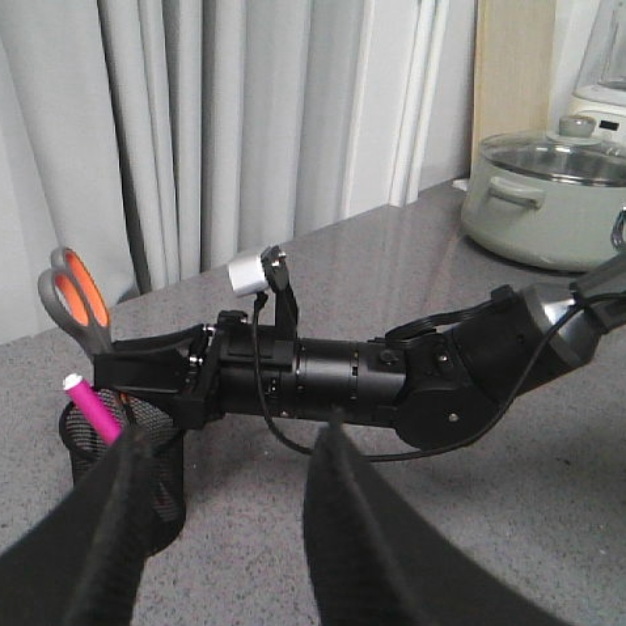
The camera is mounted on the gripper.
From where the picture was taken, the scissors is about 0.411 metres away.
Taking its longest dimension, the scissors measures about 0.071 metres.
